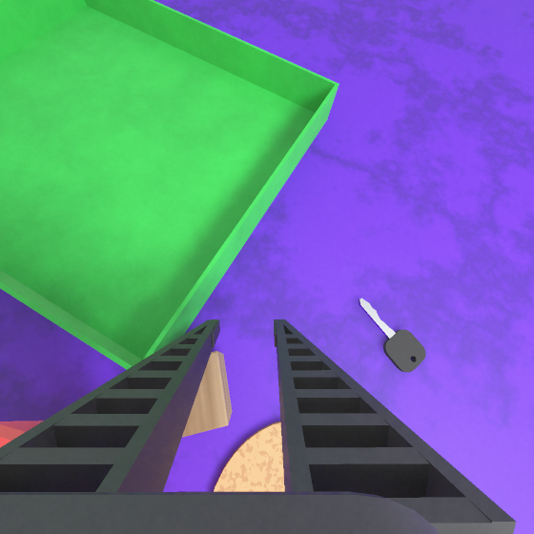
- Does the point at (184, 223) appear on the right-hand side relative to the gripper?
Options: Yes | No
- No
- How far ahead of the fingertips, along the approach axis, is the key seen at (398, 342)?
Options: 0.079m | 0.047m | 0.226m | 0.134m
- 0.047m
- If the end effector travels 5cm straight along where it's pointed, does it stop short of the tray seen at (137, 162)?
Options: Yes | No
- Yes
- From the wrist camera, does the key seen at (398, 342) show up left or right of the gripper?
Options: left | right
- right
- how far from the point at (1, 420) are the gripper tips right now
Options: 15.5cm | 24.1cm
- 15.5cm
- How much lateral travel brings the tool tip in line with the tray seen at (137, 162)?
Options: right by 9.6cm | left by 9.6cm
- left by 9.6cm
